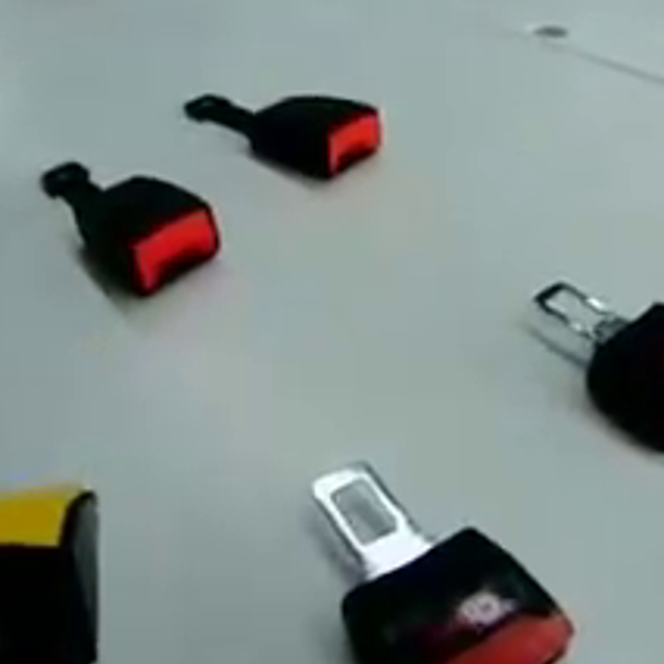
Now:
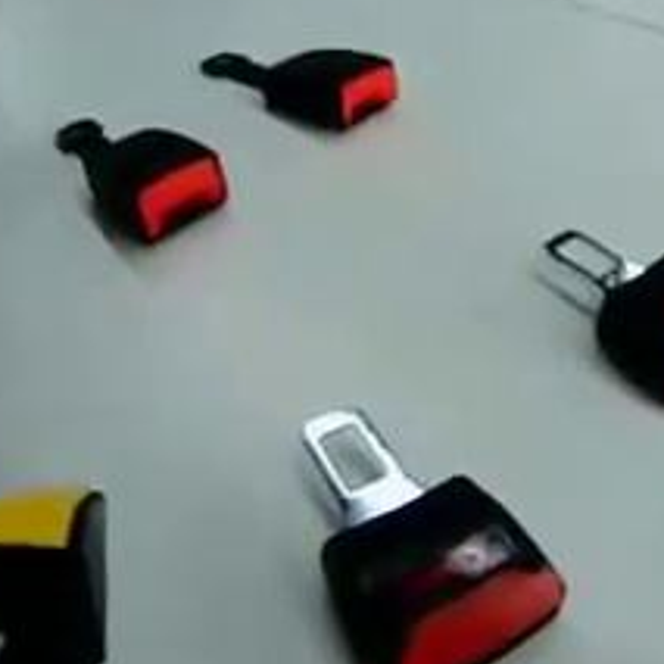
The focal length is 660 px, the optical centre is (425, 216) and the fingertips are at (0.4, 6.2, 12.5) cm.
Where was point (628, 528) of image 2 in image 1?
[624, 571]
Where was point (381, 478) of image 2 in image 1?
[392, 532]
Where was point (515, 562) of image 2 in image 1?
[527, 609]
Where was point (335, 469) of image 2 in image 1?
[347, 524]
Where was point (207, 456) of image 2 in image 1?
[214, 511]
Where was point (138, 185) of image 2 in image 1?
[132, 236]
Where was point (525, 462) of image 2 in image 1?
[524, 512]
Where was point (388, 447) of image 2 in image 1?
[395, 501]
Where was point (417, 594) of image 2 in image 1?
[439, 642]
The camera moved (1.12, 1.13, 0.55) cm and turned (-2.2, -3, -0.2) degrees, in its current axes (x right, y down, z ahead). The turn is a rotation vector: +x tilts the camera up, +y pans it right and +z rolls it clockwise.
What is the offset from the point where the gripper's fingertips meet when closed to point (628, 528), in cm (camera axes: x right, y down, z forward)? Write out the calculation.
Match in image 1: (624, 571)
Lens distortion: too large to triangulate
Depth ~ 17.2 cm
Right of the camera ~ 6.0 cm
Down from the camera ~ 9.2 cm
From the fingertips = (right, down, depth) - fingertips = (6.0, 9.2, 17.2) - (0.4, 6.2, 12.5) = (5.6, 3.0, 4.7) cm
If I closed now, would that point be between the fingertips? no
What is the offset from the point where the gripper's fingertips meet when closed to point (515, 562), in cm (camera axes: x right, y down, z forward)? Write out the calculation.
Match in image 1: (527, 609)
Lens distortion: too large to triangulate
Depth ~ 13.5 cm
Right of the camera ~ 2.1 cm
Down from the camera ~ 7.9 cm
From the fingertips = (right, down, depth) - fingertips = (2.1, 7.9, 13.5) - (0.4, 6.2, 12.5) = (1.7, 1.7, 1.0) cm
If I closed now, would that point be between the fingertips? maybe
